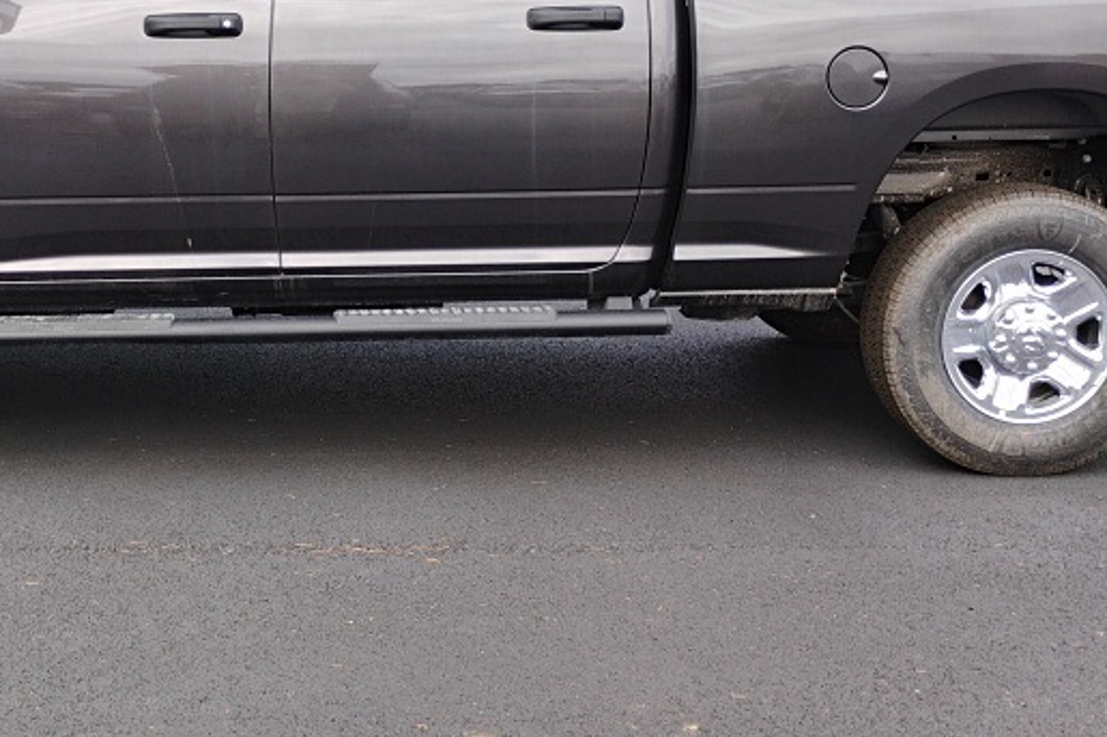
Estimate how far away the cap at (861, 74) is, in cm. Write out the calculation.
Endpoints: (857, 45), (857, 111)
Physical size ≈ 18.0 cm
Size in the image = 111 − 45 = 66 px
Focal length ≈ 1780 px
Depth = focal length × physical size ÷ size in the image = 1780 × 18.0 ÷ 66 = 485.5 cm
